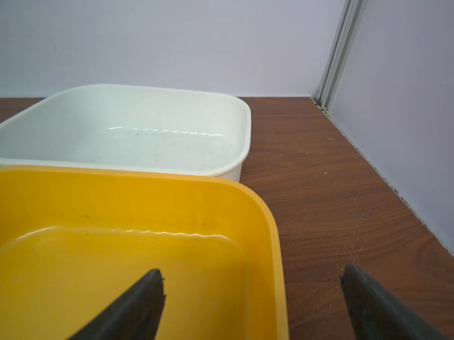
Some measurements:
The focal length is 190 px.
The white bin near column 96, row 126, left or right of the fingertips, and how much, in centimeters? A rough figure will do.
Something like 23 cm to the left.

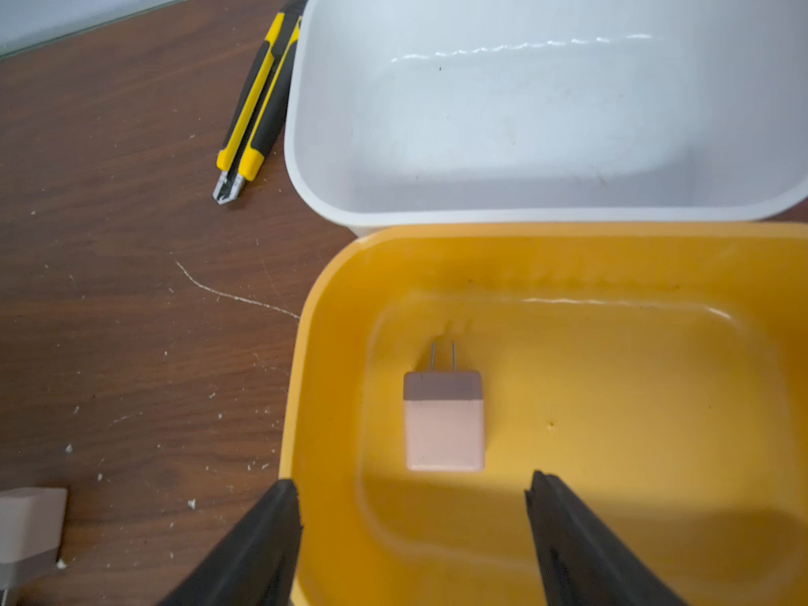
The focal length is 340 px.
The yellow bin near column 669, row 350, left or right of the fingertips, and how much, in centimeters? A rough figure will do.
Something like 15 cm to the right.

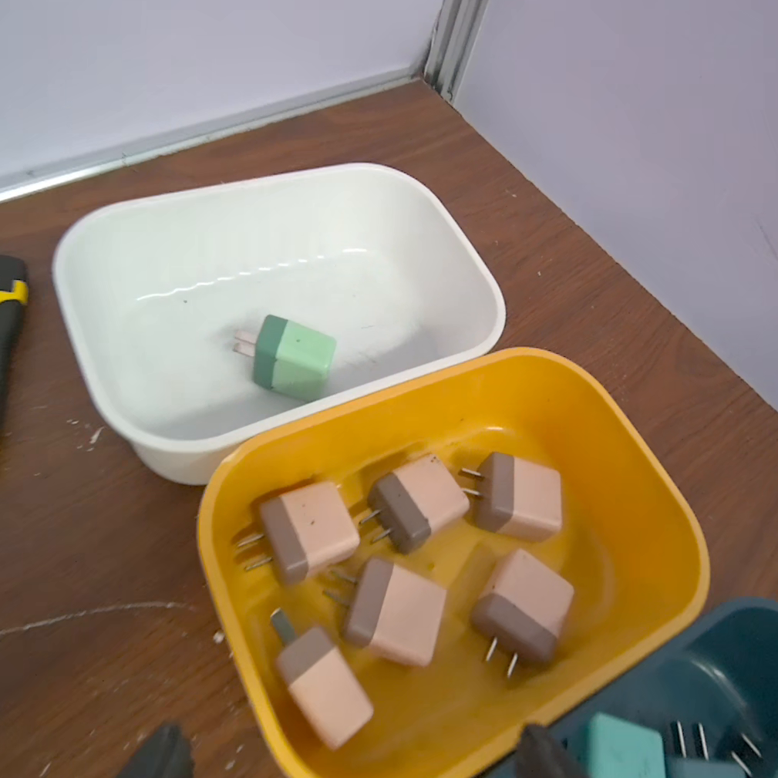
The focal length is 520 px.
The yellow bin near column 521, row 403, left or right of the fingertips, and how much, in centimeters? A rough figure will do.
Something like 11 cm to the right.

